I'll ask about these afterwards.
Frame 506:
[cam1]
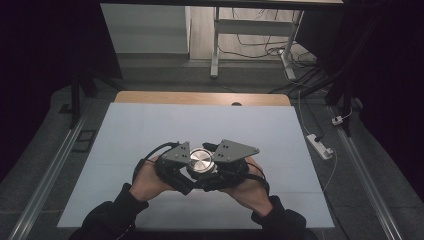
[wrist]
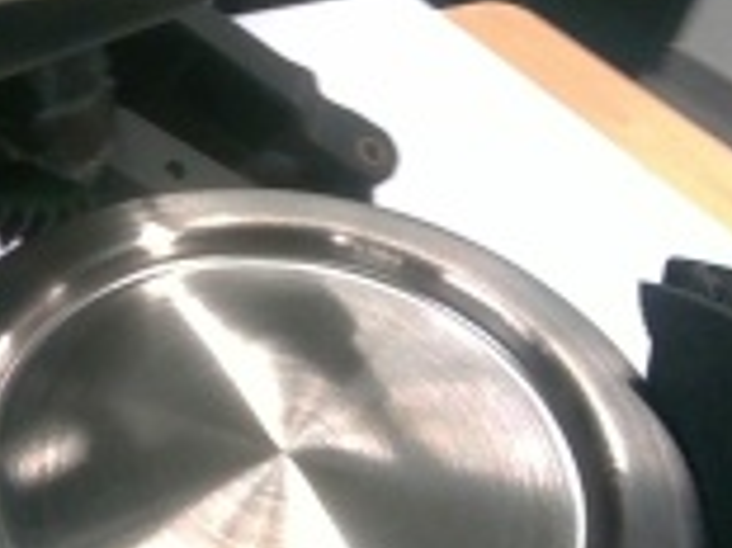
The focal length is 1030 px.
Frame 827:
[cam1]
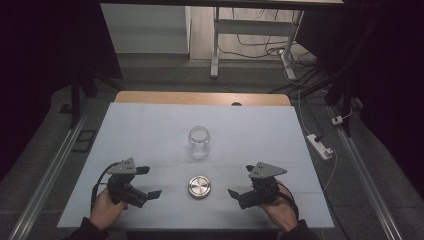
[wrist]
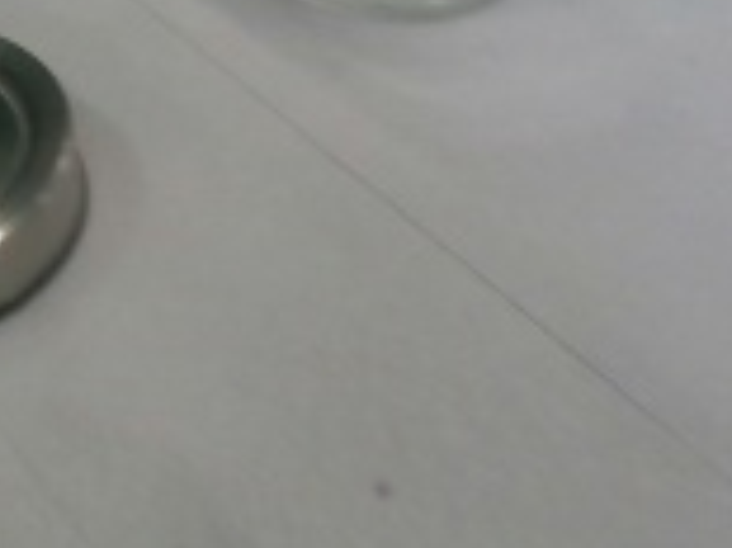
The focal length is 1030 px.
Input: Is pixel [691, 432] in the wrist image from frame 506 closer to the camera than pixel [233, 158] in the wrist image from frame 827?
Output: yes
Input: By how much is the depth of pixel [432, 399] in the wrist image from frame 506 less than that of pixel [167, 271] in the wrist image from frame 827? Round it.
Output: 4 in
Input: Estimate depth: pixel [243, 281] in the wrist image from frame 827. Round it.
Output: 8 in
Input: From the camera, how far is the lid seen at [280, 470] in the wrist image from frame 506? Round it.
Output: 3 in
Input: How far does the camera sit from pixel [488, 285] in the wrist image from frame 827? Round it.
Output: 8 in
